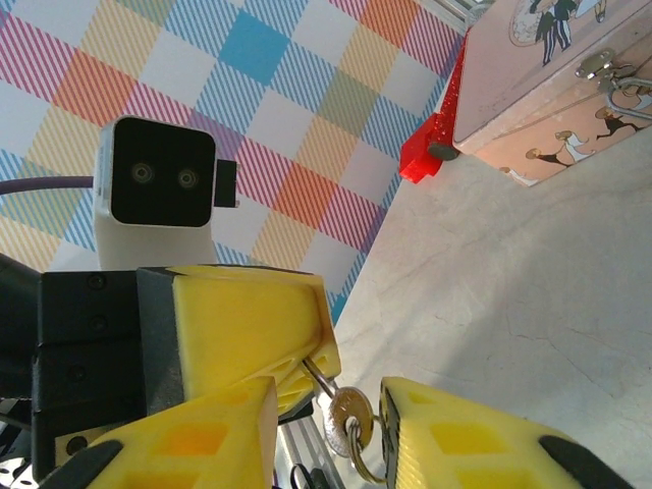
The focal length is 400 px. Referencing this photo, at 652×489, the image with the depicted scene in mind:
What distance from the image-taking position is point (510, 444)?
6.2 centimetres

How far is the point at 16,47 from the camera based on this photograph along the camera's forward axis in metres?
0.549

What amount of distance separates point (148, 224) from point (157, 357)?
65mm

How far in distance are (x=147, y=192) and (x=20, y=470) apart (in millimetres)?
179

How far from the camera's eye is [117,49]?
581mm

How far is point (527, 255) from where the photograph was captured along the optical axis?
0.340m

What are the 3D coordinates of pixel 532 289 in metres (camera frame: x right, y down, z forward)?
(0.169, 0.035, 0.319)

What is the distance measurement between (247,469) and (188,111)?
2.076 feet

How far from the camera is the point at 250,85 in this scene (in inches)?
25.04

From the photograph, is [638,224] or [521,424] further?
[638,224]

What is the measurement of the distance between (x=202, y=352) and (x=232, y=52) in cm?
63.1

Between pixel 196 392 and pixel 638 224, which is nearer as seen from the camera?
pixel 196 392

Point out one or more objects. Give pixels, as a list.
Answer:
- key (348,416)

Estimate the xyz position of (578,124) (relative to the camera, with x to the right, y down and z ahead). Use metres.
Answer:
(0.193, -0.091, 0.298)

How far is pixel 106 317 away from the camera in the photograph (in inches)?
5.48

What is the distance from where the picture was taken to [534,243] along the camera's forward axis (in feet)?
1.110

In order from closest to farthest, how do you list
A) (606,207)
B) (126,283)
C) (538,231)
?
(126,283)
(606,207)
(538,231)

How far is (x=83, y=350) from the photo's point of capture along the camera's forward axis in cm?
13.4
